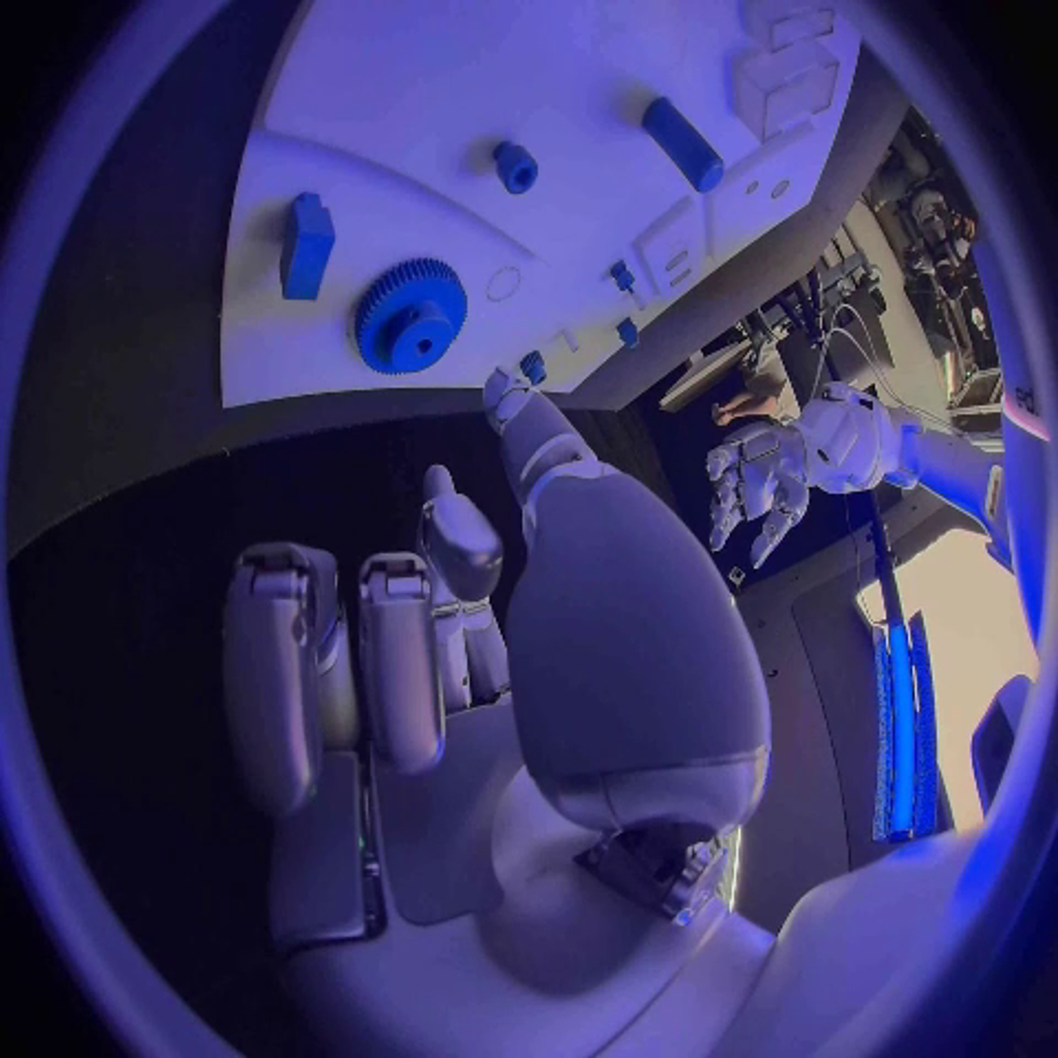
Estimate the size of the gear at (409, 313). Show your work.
True span ≈ 4.7 cm
Endpoints: (409, 261), (409, 373)
Apparent span = 373 − 261 = 112 px
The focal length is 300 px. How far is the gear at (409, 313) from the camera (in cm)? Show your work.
Depth = focal length × true span / apparent span = 300 × 4.7 / 112 = 12.6 cm
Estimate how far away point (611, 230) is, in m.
0.151
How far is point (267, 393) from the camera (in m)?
0.115
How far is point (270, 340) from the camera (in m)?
0.095
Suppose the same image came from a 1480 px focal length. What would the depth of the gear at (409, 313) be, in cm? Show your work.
Depth = focal length × true span / apparent span = 1480 × 4.7 / 112 = 62.1 cm
